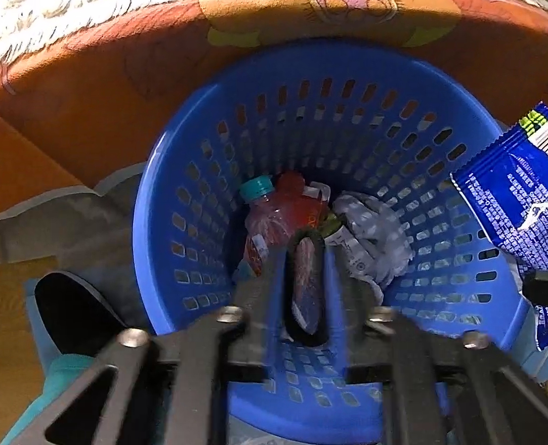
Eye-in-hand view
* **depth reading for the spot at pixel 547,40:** 6.4in
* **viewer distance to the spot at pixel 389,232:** 13.0in
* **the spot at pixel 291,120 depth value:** 9.9in
